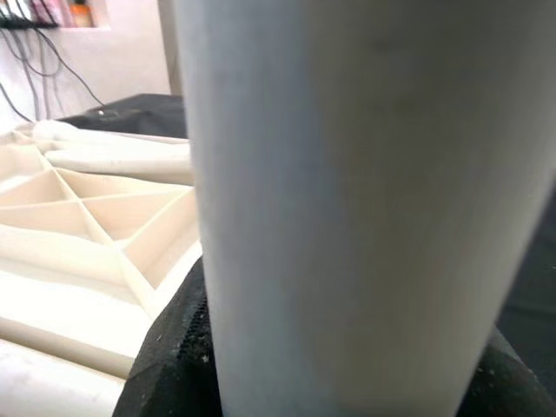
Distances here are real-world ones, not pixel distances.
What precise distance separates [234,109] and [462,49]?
1.07 inches

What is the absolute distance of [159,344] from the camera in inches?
2.40

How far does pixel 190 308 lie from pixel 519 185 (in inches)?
2.22

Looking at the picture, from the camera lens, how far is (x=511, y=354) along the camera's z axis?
64 mm

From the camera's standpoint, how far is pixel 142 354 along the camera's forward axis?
0.061 m

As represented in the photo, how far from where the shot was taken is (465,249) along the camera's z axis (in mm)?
49

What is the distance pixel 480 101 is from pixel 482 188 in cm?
1.2

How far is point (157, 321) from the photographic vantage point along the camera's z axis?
67mm

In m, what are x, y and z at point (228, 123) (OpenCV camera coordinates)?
(-0.007, -0.011, 0.047)

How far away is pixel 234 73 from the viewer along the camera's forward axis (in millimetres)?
44

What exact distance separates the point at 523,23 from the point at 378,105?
0.016 metres

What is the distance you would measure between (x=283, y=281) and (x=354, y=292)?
0.011 metres

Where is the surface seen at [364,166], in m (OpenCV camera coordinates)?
(0.011, -0.005, 0.043)

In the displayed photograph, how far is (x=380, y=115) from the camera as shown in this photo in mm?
40

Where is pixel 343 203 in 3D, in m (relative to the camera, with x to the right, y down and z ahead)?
(0.008, 0.000, 0.046)

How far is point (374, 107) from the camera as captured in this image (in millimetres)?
40

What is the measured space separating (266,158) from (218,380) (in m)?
0.040

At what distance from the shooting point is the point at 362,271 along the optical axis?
5.0 centimetres
